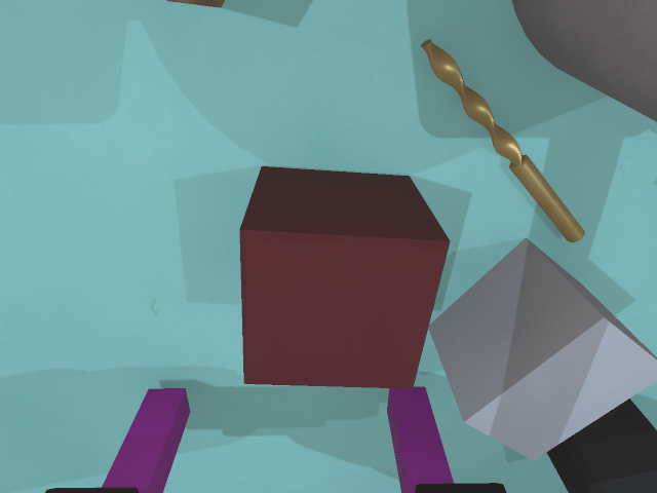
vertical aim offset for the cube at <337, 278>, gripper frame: Up by 6.8 centimetres
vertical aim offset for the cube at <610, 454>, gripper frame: Down by 1.1 centimetres
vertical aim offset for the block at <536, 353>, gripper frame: Up by 4.3 centimetres
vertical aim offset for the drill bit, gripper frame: Up by 8.4 centimetres
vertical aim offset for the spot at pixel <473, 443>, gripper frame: Down by 3.3 centimetres
